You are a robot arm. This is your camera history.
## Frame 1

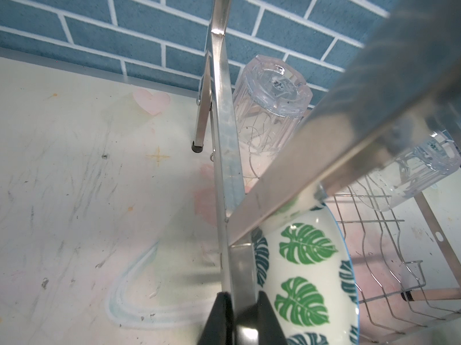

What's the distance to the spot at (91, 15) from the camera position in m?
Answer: 0.280 m, roughly.
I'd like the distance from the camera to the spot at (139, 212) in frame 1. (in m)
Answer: 0.231 m, roughly.
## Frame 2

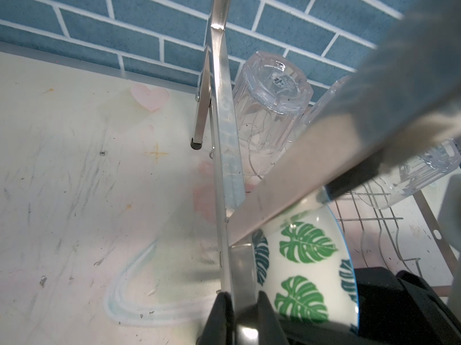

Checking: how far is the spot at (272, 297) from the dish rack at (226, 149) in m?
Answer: approx 0.067 m
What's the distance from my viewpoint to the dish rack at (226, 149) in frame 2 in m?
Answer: It's 0.096 m away.
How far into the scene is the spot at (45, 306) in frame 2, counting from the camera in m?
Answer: It's roughly 0.170 m from the lens.
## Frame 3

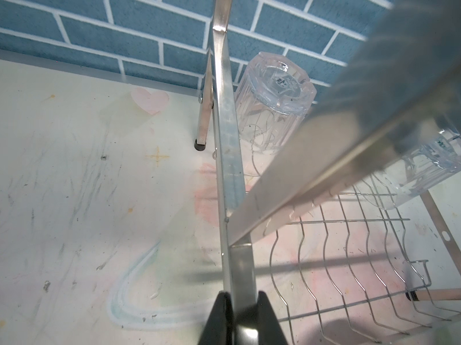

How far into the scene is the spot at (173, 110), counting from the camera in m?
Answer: Around 0.313 m.
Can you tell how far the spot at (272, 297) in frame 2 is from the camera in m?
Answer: 0.082 m.
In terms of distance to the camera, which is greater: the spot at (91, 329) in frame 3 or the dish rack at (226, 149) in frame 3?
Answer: the spot at (91, 329) in frame 3
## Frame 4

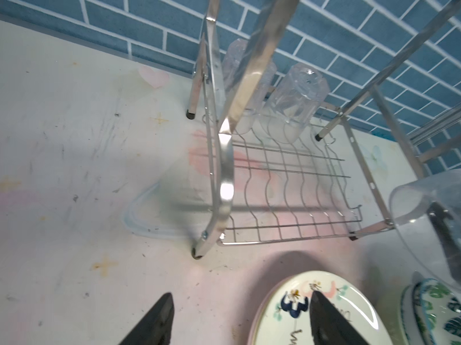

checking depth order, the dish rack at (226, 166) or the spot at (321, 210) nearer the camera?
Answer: Pretty sure it's the dish rack at (226, 166).
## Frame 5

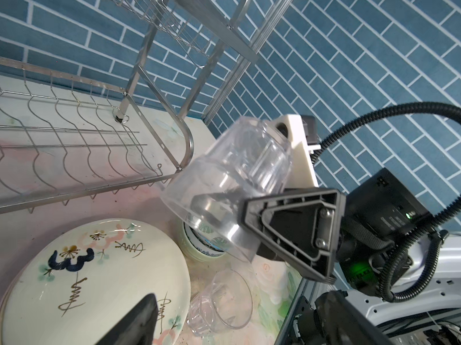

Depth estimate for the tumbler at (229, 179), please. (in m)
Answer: Close to 0.135 m.
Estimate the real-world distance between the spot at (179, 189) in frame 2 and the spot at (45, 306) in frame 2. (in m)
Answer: 0.155 m
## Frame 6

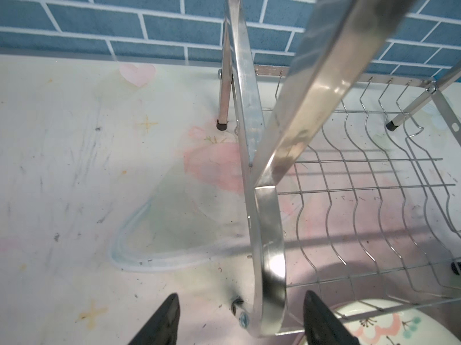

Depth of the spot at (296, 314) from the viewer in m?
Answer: 0.199 m from the camera.
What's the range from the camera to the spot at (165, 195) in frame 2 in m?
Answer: The spot at (165, 195) in frame 2 sits about 0.244 m away.
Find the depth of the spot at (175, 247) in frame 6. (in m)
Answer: 0.218 m from the camera.
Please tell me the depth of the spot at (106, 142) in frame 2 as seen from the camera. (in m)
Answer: Depth: 0.256 m.
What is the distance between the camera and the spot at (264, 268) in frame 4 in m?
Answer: Looks like 0.278 m.
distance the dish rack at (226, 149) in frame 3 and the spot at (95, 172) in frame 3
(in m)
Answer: Roughly 0.211 m in a straight line.
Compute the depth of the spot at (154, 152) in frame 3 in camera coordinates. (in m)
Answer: Somewhere near 0.271 m.
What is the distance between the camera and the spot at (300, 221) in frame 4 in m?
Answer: It's roughly 0.341 m from the lens.
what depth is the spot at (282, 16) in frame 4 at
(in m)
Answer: 0.098 m, roughly.
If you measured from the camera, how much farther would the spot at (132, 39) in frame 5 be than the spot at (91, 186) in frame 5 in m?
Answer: Something like 0.158 m.
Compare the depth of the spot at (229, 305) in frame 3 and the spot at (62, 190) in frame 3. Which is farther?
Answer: The spot at (62, 190) in frame 3 is farther.
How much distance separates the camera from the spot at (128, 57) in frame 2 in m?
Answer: 0.325 m.
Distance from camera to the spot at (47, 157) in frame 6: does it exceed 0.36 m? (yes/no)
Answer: no
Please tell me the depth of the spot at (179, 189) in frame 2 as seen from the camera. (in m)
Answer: 0.253 m from the camera.
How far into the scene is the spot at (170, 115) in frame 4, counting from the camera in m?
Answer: Looks like 0.353 m.
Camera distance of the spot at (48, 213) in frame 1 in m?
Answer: About 0.208 m from the camera.
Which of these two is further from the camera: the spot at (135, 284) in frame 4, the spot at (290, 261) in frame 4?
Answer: The more distant is the spot at (290, 261) in frame 4.
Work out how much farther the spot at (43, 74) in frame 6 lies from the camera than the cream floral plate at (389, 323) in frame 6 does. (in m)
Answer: Approximately 0.136 m.
